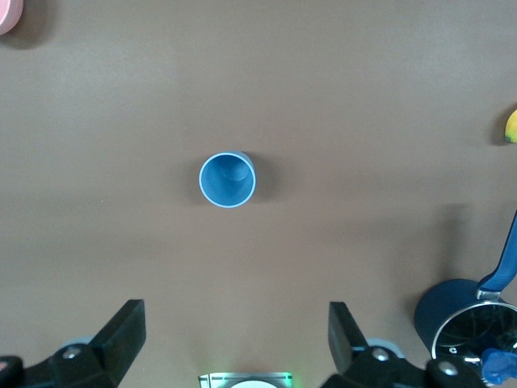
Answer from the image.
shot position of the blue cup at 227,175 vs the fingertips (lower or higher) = higher
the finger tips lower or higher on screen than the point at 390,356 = higher
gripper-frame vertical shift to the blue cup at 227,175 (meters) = up 0.049
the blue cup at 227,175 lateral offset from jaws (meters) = left 0.042
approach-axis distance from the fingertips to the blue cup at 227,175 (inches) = 15.0
